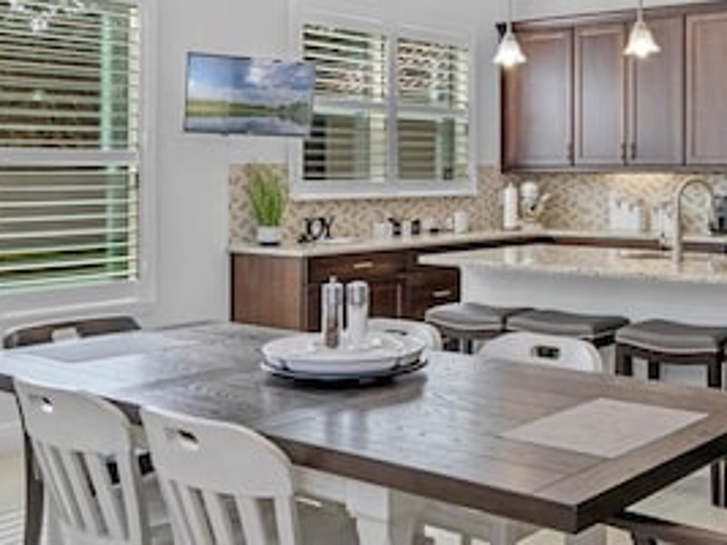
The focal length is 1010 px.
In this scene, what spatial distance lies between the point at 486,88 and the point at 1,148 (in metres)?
3.88

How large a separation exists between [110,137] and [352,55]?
1.90 m

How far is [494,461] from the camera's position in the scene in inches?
80.3

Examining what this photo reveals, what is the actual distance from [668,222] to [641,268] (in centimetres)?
295

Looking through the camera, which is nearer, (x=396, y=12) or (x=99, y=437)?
(x=99, y=437)

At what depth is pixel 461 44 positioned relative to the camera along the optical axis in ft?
24.7

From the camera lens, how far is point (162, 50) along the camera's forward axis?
5.67 metres

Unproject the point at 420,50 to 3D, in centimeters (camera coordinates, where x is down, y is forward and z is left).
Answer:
(-161, 724, -42)

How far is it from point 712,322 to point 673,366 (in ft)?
0.85

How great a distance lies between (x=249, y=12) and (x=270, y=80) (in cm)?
44

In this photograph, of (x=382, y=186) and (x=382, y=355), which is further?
(x=382, y=186)

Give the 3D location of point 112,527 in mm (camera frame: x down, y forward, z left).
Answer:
(647, 2804, 632)

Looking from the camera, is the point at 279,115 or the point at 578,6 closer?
the point at 279,115

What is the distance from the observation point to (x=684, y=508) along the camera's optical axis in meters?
4.11

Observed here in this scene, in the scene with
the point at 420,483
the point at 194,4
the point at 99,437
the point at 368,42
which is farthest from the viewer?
the point at 368,42

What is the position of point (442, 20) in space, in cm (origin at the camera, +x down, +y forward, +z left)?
(-186, 733, -58)

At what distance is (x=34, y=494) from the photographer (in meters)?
3.66

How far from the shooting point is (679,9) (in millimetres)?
6706

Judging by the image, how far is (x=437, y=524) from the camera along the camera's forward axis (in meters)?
2.74

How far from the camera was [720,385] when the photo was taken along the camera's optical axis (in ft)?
13.5

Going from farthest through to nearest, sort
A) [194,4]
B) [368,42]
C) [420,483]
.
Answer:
[368,42], [194,4], [420,483]

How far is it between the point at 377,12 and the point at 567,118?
1.69m

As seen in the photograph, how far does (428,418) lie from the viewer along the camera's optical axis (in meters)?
2.41
